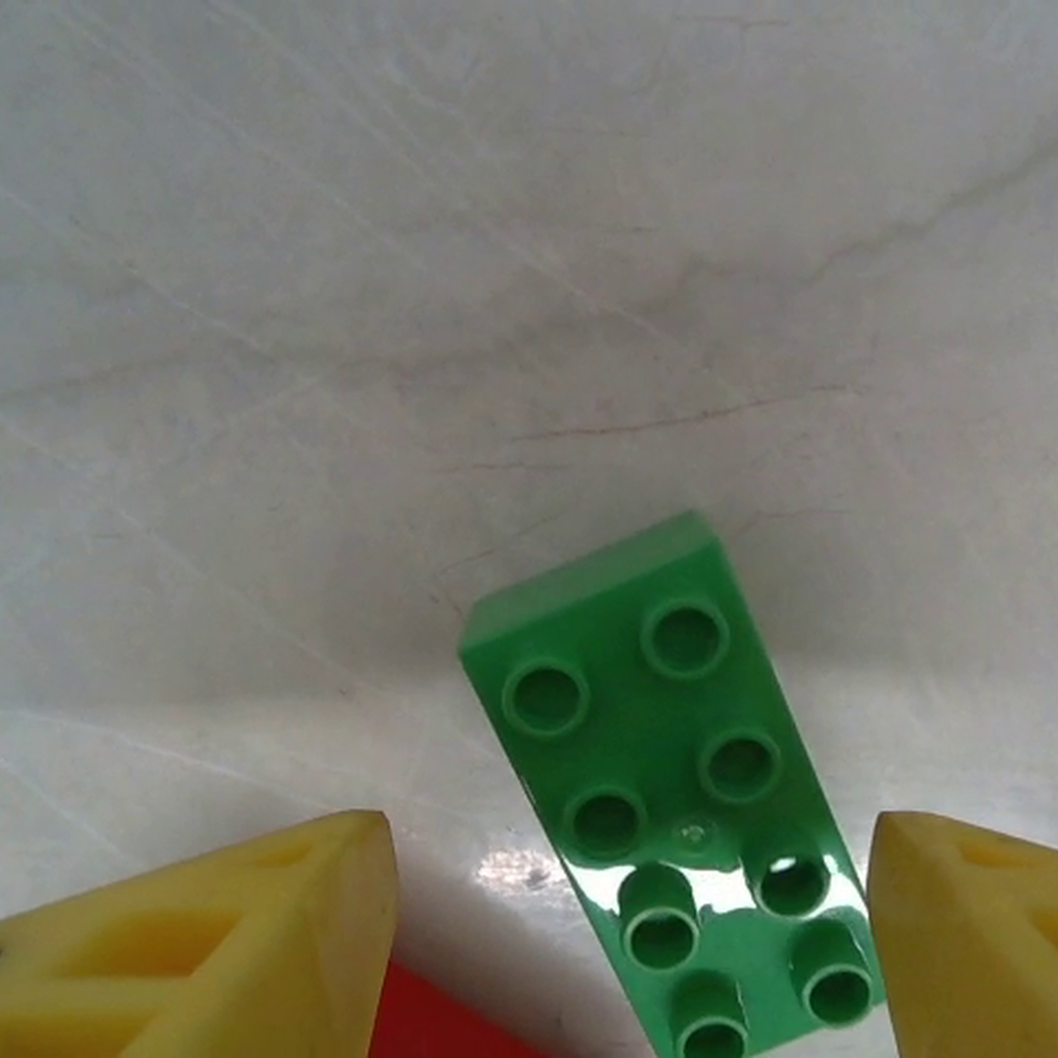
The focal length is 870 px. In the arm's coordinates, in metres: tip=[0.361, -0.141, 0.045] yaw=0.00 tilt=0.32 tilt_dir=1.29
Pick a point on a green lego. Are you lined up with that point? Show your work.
Green lego: at (622, 677)
Where the gripper would land: (630, 843)
Error right in the picture ≈ -0.001 m
Error up in the picture ≈ 0.019 m
Picture right, in the arm's axes = (cos(yaw), sin(yaw)) = (cos(0.00), sin(0.00)) = (1.000, 0.000)
Picture up, in the arm's axes = (-sin(yaw), cos(yaw)) = (0.000, 1.000)
Move = error right · picture right + error up · picture up = -0.001 · (1.000, 0.000) + 0.019 · (0.000, 1.000) = (-0.001, 0.019) m
Goal = tip + move = (0.361, -0.141) + (-0.001, 0.019) = (0.360, -0.122) m
Length of the move = √((-0.001)² + 0.019²) = 0.019 m
Lined up (within 0.02 m)? 0.019 < 0.02, so yes
